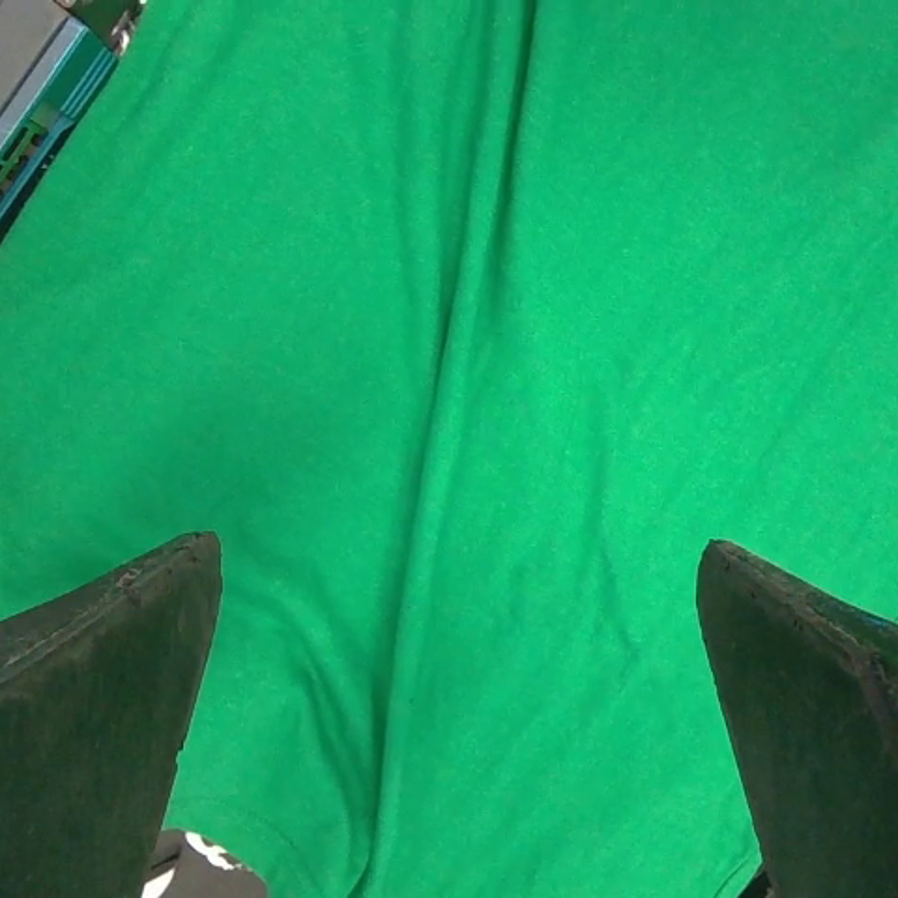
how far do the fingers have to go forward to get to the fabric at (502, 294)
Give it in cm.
Counting only the direction the gripper points, the fabric at (502, 294) is ahead of the jaw tips by 15.6 centimeters.

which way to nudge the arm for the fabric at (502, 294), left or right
The side of the gripper that the fabric at (502, 294) is on is the right.

